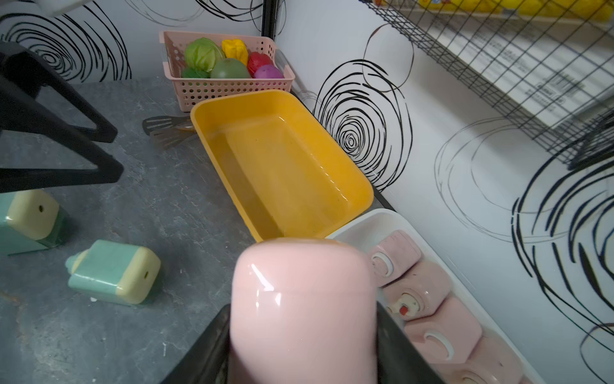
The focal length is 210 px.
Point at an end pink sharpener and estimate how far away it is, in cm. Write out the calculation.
Pixel: (303, 319)
Edges: (231, 311), (375, 311)
Apparent size = 375 − 231 = 144 px
Physical size ≈ 5.1 cm
Distance from the camera = focal length × physical size ÷ apparent size = 210 × 5.1 ÷ 144 = 7.4 cm
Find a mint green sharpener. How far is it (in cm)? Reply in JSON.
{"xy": [114, 271], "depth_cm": 24.1}
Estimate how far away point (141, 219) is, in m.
0.356
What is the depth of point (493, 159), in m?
0.353
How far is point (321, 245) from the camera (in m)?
0.081
